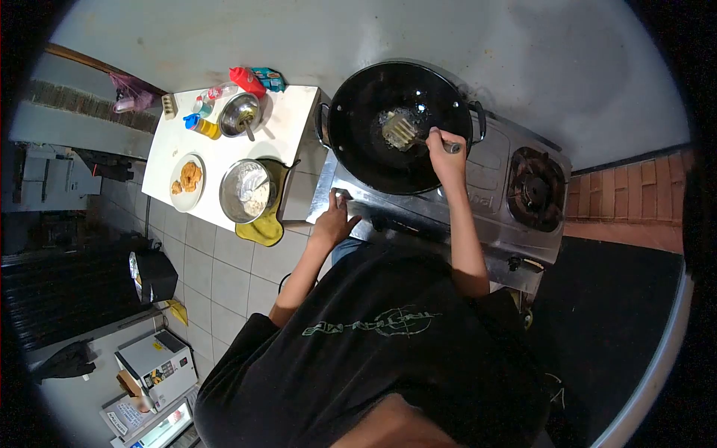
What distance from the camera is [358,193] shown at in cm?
57.0

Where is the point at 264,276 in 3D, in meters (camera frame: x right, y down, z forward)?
(-0.644, 0.396, 1.613)

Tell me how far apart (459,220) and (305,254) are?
285 mm

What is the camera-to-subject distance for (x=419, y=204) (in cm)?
54.3

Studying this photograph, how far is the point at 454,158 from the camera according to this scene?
33.1 centimetres

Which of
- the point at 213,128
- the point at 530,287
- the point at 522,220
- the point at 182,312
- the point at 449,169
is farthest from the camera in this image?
the point at 182,312

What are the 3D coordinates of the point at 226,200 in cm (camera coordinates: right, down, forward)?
(-44.6, -8.2, 73.8)

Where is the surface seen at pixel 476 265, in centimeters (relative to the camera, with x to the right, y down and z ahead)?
(22.5, 7.5, 36.0)

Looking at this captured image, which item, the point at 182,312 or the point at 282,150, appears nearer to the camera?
the point at 282,150

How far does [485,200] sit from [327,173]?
470 mm

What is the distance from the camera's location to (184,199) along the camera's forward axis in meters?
0.85

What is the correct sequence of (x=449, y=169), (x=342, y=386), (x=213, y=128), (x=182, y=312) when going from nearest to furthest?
(x=342, y=386) → (x=449, y=169) → (x=213, y=128) → (x=182, y=312)

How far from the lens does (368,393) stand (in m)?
0.16

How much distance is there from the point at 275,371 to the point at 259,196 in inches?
25.72

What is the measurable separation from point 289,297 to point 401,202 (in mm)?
338

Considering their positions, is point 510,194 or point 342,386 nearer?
point 342,386

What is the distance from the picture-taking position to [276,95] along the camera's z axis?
2.523 feet

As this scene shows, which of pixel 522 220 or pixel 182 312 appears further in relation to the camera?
pixel 182 312

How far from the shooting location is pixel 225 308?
5.663ft

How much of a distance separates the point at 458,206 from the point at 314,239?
0.27 meters

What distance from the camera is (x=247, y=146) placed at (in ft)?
2.59

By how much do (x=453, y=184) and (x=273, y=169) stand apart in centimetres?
63.0

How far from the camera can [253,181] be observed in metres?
0.78
